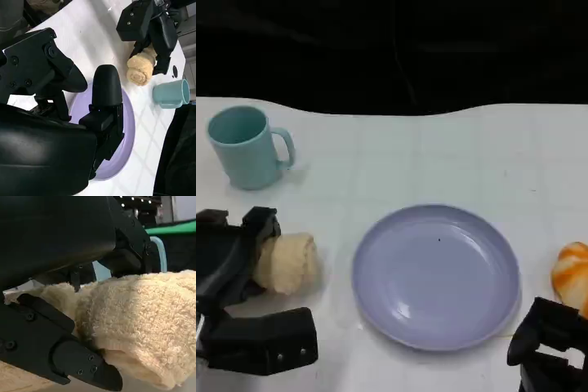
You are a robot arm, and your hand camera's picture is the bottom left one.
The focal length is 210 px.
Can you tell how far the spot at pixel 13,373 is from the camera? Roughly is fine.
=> 0.11 meters
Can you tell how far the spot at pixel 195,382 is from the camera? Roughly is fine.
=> 0.13 meters
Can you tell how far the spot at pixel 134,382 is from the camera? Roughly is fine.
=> 0.14 meters
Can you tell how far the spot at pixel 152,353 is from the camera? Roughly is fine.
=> 0.09 meters
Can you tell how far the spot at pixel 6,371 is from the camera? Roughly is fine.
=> 0.11 meters
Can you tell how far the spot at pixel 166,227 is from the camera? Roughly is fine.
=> 0.76 meters
